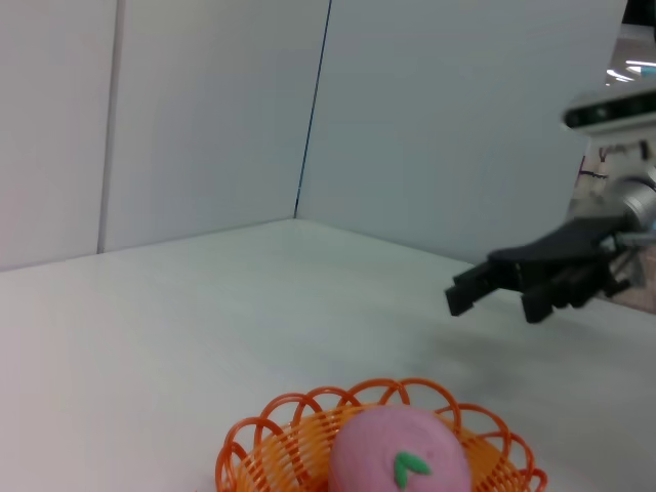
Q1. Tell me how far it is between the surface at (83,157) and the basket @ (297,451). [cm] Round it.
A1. Around 37 cm.

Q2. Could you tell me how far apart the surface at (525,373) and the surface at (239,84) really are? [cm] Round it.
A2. Around 44 cm.

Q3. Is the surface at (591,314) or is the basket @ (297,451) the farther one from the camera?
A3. The surface at (591,314).

